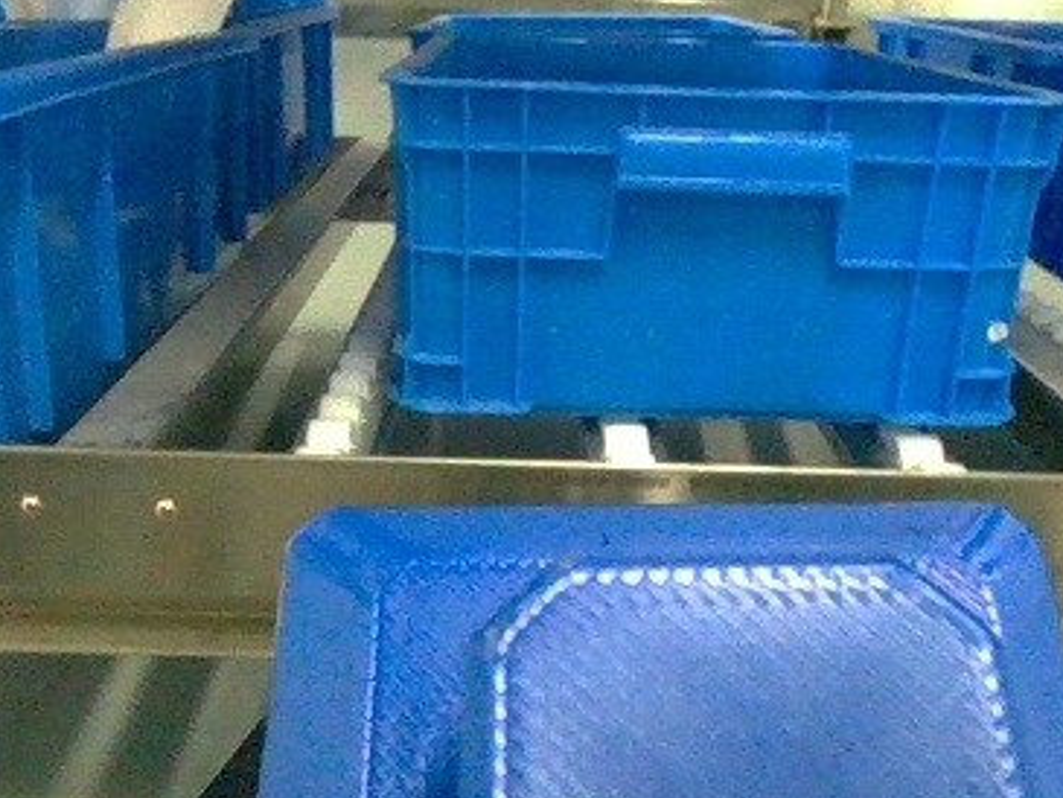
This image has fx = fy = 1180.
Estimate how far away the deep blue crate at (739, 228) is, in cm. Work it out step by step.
Physical size ≈ 28.9 cm
Edge pixels: (399, 219), (1025, 236)
Size in the image = sqrt((1025 - 399)^2 + (236 - 219)^2) = 626 px
Distance = focal length * physical size / size in the image = 1180 * 28.9 / 626 = 54.5 cm
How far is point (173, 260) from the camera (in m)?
0.718
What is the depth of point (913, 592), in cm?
6.6
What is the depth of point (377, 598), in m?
0.066
